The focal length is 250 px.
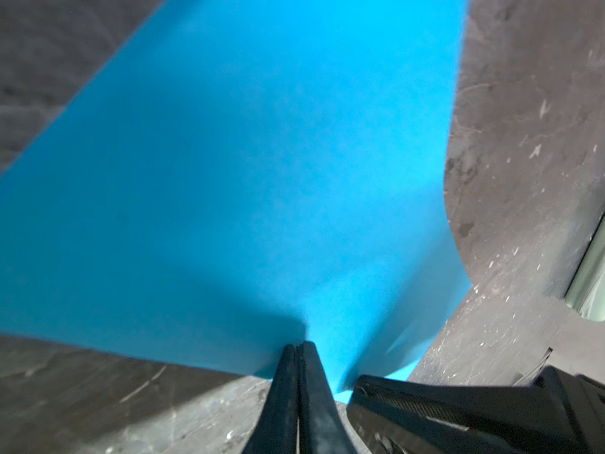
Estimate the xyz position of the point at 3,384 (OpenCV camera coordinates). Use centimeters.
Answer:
(-6.4, 3.1, 5.5)

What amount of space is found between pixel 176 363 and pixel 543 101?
19.5 cm

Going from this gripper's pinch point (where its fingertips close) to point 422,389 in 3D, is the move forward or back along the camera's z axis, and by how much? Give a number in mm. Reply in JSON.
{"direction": "forward", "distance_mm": 20}

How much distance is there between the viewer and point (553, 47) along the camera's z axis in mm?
114

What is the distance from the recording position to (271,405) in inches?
2.73

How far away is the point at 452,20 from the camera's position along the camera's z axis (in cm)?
7.8

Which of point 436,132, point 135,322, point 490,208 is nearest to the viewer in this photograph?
point 135,322

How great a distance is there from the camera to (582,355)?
0.539m

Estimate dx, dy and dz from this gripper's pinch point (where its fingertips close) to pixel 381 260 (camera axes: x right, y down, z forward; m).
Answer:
(0.035, -0.034, 0.010)

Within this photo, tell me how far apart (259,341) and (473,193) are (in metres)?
0.120

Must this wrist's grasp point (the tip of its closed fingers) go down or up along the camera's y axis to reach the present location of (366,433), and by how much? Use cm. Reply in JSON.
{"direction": "down", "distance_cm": 3.9}

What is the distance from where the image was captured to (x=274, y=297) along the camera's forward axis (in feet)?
0.273

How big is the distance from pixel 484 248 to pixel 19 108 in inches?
8.00

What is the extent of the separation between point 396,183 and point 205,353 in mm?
83

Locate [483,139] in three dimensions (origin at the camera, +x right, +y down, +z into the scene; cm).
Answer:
(8.1, -3.7, 11.3)

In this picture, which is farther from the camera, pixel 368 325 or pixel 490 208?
pixel 490 208

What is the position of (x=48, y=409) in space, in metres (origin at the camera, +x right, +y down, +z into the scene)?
(-0.061, 0.041, 0.062)

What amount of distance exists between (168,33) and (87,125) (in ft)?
0.071

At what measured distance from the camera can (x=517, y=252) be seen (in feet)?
0.649

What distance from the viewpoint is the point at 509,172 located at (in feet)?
0.458

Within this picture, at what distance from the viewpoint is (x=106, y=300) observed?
2.29 inches

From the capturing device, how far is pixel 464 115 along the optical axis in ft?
0.329

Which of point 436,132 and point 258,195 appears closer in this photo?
point 258,195

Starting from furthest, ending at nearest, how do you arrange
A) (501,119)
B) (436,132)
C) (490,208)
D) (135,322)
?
(490,208) > (501,119) > (436,132) > (135,322)

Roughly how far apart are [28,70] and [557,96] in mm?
208

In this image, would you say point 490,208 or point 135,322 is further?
point 490,208

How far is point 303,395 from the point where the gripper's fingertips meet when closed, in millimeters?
23
